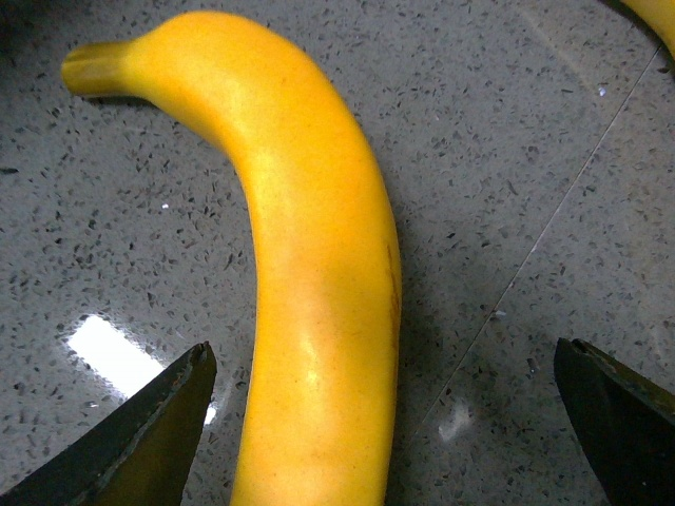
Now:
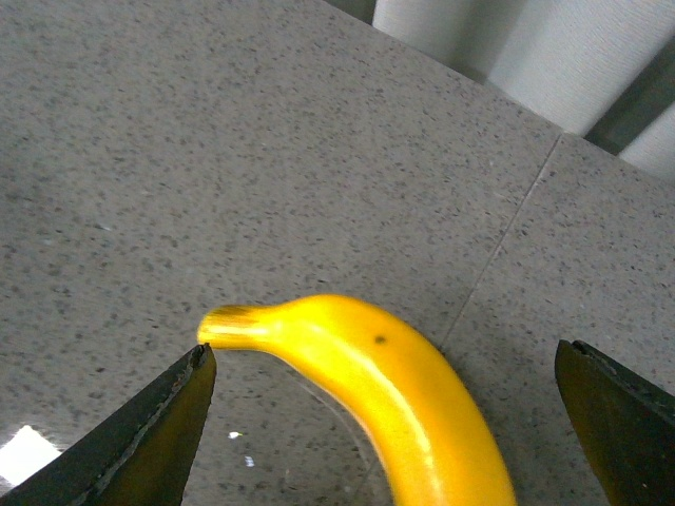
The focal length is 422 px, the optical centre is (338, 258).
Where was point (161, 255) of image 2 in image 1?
out of view
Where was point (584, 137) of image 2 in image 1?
out of view
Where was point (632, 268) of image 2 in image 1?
out of view
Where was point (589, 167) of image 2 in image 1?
out of view
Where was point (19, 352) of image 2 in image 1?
out of view
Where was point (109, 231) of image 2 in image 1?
out of view
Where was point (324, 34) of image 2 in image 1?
out of view
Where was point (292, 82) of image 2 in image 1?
out of view
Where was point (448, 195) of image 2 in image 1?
out of view
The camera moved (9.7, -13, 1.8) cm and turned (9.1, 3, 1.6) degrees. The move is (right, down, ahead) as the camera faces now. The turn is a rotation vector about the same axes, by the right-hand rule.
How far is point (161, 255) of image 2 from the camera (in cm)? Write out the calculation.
Same point in image 1: out of view, so can't triangulate
Estimated depth ≈ 18.7 cm
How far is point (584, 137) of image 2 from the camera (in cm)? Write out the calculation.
Same point in image 1: out of view, so can't triangulate
Estimated depth ≈ 24.8 cm
